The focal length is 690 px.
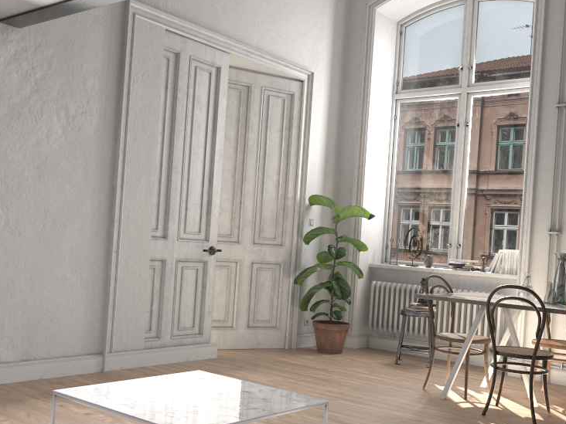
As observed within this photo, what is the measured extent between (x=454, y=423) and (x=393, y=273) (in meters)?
3.23

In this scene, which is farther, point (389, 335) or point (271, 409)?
point (389, 335)

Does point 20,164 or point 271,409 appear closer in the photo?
point 271,409

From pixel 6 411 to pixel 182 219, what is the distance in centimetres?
242

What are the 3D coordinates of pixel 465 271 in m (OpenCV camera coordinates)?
(1.86, 0.60, 6.87)

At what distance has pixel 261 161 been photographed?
705cm

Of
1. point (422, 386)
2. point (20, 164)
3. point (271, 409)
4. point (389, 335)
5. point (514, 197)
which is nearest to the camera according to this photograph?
point (271, 409)

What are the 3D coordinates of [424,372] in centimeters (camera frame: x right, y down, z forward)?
(129, 147, 618)

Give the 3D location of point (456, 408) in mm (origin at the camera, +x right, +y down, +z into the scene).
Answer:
(1233, 1400, 4769)

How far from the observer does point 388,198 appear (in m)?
7.84

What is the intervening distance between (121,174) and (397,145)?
3549mm

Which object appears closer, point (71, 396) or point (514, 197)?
point (71, 396)

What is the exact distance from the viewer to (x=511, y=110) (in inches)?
277

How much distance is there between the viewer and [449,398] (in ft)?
16.7

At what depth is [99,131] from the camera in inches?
211

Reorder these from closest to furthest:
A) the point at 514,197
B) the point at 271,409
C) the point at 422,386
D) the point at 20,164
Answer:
1. the point at 271,409
2. the point at 20,164
3. the point at 422,386
4. the point at 514,197

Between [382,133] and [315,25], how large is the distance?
140 cm

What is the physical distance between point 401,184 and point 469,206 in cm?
88

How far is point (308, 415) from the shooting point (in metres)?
4.35

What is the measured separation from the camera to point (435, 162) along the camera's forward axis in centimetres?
754

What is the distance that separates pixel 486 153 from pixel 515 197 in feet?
1.88

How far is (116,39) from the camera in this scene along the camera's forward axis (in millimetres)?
5458

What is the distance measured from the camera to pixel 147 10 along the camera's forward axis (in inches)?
223
